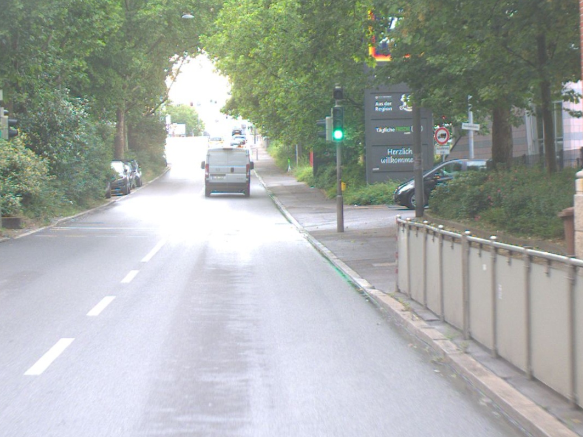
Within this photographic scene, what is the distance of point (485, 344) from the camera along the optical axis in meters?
15.9

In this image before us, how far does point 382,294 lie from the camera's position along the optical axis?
23878 mm

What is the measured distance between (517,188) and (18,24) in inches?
597

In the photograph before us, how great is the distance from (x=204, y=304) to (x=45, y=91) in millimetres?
36575

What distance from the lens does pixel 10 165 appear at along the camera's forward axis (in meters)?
39.8

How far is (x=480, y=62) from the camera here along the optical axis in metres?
42.8

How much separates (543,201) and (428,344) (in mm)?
18314

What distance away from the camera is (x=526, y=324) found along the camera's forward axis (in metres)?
13.7

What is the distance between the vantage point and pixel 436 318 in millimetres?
18541

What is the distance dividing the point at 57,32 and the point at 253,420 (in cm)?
4258

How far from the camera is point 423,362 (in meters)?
15.0

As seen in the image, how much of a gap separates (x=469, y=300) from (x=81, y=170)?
43.5 m

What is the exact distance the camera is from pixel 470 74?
42762 mm

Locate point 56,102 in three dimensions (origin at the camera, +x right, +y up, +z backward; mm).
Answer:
(-7427, 3645, -59250)

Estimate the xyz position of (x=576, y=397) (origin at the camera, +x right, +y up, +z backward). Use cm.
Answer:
(178, -111, -1177)

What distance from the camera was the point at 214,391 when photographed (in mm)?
13195

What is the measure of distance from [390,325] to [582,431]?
8.39 meters

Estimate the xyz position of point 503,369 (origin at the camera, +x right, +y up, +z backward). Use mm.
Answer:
(1552, -1100, -13829)
